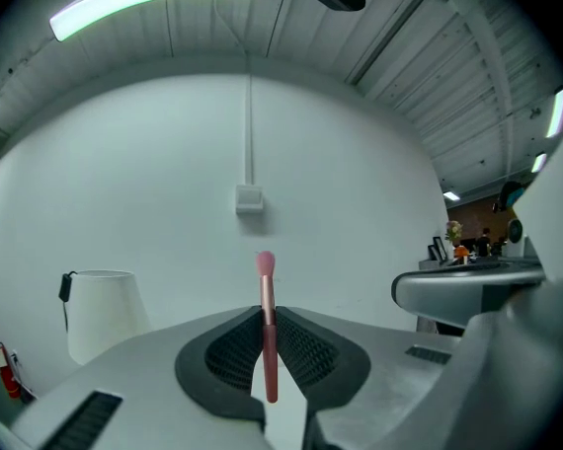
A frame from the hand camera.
What is the distance between the spot at pixel (396, 261) and the spot at pixel (338, 231), measured point to point?
A) 84.3 cm
B) 171.0 cm
C) 41.5 cm
C) 41.5 cm
The spot at pixel (249, 183) from the spot at pixel (393, 191), distance?
A) 43.0 cm
B) 82.3 cm
B) 82.3 cm
Say the depth of the spot at pixel (393, 191).
A) 153.1 cm
B) 77.4 cm
C) 302.8 cm
B) 77.4 cm
What's nearer the camera in this picture, the spot at pixel (396, 261) or the spot at pixel (370, 147)?
A) the spot at pixel (396, 261)
B) the spot at pixel (370, 147)
A) the spot at pixel (396, 261)
What is the distance between the camera and the spot at pixel (301, 159)?
A) 60.1 cm
B) 90.4 cm
A) 60.1 cm
How far into the scene is the spot at pixel (338, 231), counting from the camera?
A) 16.6 cm
B) 30.9 cm
C) 107.0 cm
D) 57.5 cm
D) 57.5 cm
